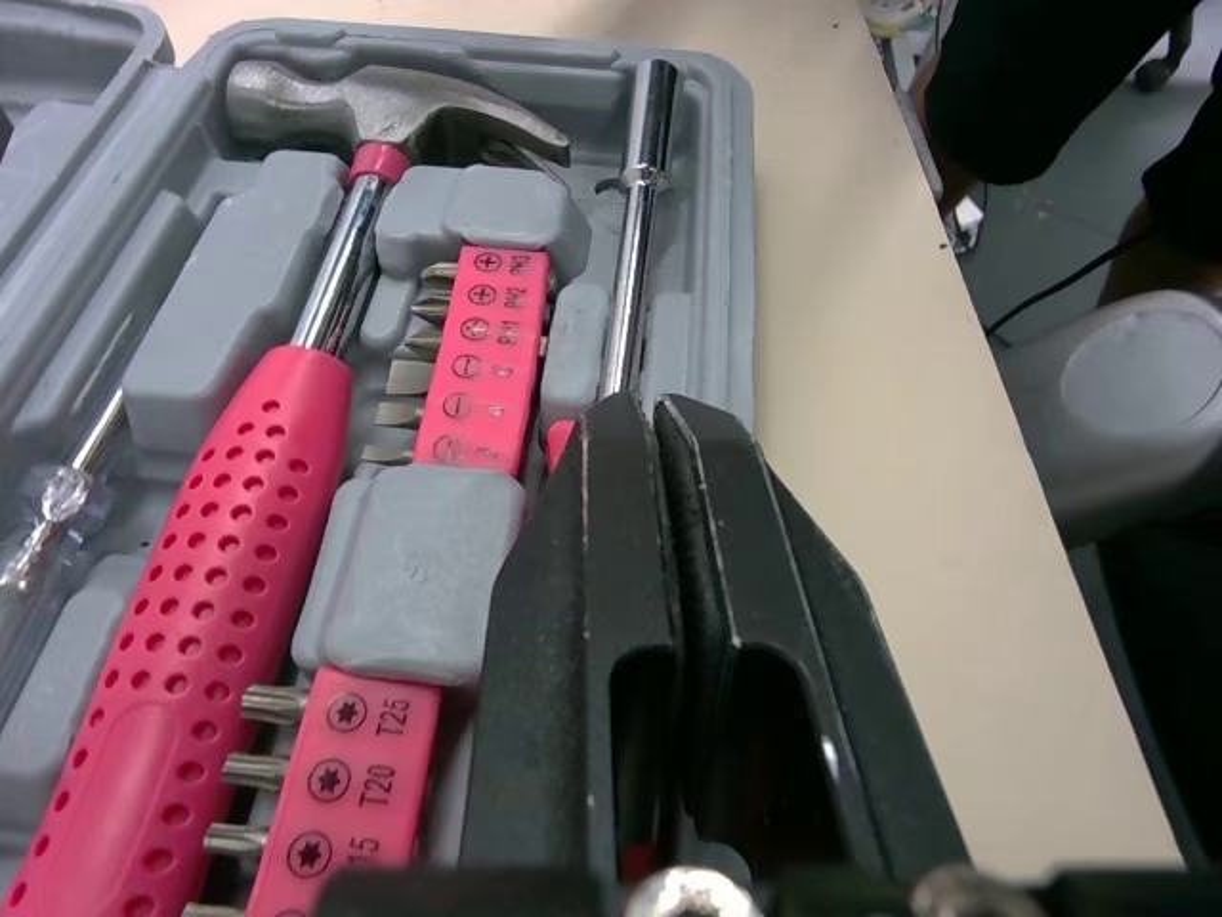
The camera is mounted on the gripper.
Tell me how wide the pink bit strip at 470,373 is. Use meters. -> Approx. 0.016 meters
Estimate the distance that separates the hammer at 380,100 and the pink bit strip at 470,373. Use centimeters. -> Approx. 7.9 centimeters
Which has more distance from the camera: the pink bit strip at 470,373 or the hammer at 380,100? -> The hammer
